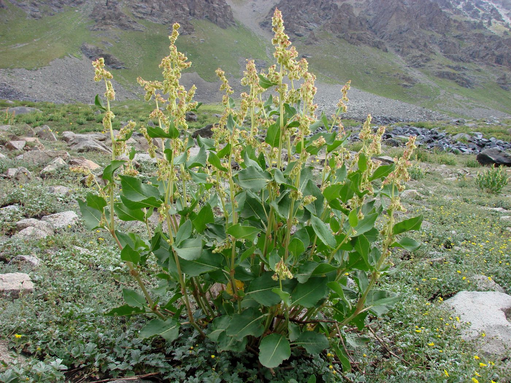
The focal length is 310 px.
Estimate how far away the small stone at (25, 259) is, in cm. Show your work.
Edge pixels: (11, 260), (39, 262)
Actual size: about 28.4 cm
Apparent size = sqrt((39 - 11)^2 + (262 - 260)^2) = 28 px
Depth = focal length * actual size / apparent size = 310 * 28.4 / 28 = 314.4 cm
